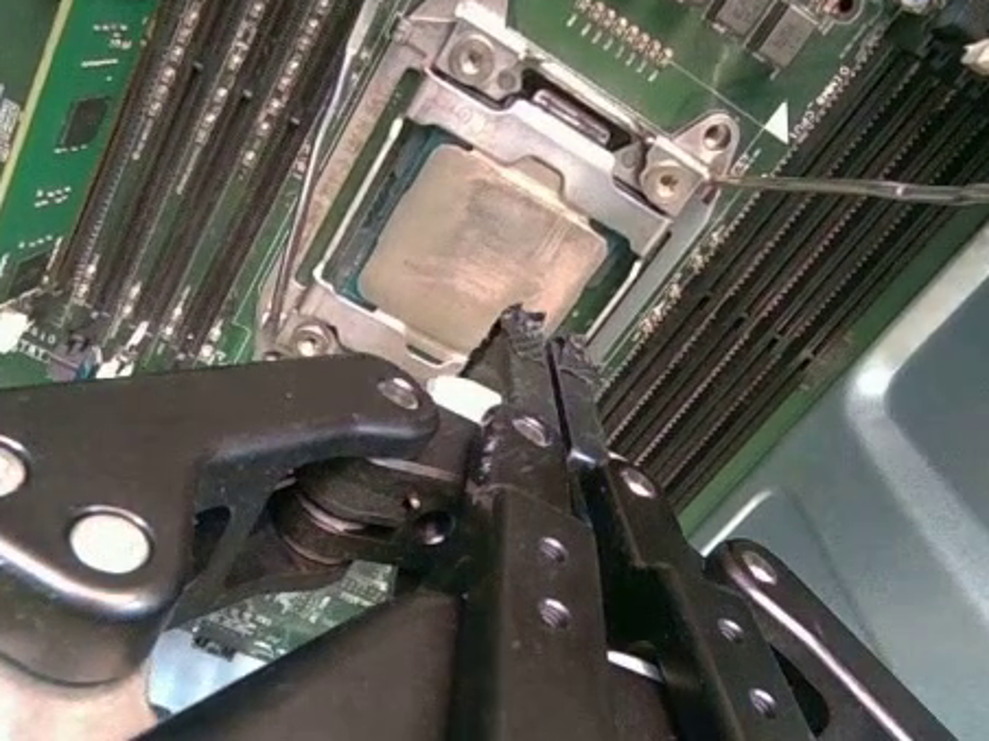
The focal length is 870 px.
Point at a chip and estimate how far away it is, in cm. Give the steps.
Location: (86, 114)
Opposite edges: (74, 148), (93, 97)
Size in the image = sqrt((93 - 74)^2 + (148 - 97)^2) = 54 px
Real size: about 1.0 cm
Depth = focal length * real size / size in the image = 870 * 1.0 / 54 = 16.1 cm
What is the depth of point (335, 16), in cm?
16.3
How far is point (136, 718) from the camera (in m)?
0.066
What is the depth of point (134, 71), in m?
0.163
